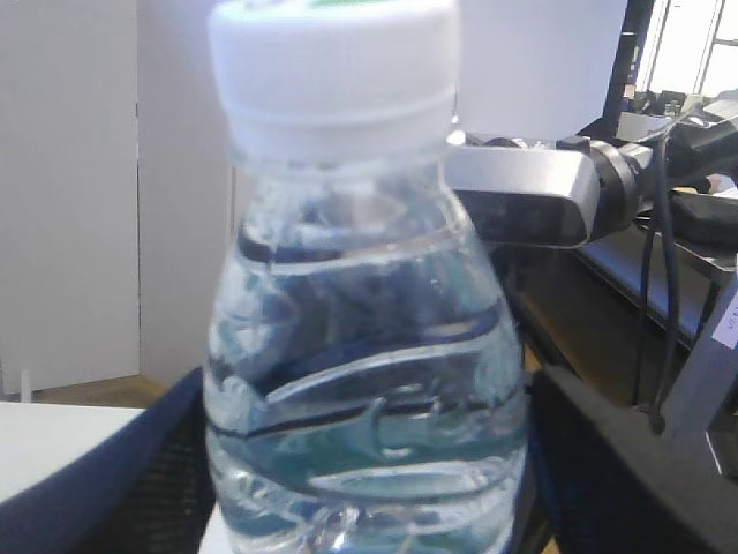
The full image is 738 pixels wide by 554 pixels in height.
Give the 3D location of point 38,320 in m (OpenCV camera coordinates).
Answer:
(-1.046, 0.196, 1.811)

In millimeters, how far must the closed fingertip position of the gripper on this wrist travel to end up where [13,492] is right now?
618

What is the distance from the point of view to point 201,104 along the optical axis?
1605mm

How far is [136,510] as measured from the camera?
7.9cm

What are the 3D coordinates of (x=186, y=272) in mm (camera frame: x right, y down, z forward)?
(-587, 47, 1822)

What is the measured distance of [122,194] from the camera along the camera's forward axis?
5.882ft

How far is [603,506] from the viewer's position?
8.8 cm

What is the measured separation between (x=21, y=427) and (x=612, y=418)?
756 mm

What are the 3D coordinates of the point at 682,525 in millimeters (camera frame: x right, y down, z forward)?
(36, 31, 66)

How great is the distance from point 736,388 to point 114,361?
194.3cm

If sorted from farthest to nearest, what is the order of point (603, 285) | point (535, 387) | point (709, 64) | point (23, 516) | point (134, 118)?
1. point (709, 64)
2. point (603, 285)
3. point (134, 118)
4. point (535, 387)
5. point (23, 516)

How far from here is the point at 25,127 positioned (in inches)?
64.15

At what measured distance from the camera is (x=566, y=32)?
341.5 cm

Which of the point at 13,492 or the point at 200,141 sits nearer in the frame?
the point at 13,492

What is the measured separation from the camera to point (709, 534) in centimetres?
6.4

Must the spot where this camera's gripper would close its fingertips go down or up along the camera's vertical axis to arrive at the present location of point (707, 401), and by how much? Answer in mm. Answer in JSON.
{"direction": "down", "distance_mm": 76}

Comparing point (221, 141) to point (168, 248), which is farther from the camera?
point (168, 248)

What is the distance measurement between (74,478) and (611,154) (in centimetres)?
32.4

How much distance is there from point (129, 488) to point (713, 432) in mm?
474

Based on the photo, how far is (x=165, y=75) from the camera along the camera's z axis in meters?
1.639

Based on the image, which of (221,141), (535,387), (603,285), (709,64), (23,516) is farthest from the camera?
(709,64)

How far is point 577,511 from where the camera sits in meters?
0.098

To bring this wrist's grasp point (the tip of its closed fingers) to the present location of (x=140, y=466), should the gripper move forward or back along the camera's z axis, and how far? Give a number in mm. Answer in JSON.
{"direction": "back", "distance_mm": 39}

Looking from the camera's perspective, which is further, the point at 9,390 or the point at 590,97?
the point at 590,97

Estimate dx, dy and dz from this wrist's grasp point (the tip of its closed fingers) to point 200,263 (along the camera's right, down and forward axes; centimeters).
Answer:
(-53.3, -1.5, 166.2)

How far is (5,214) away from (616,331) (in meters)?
2.595

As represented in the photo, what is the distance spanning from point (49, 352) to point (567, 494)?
6.814 ft
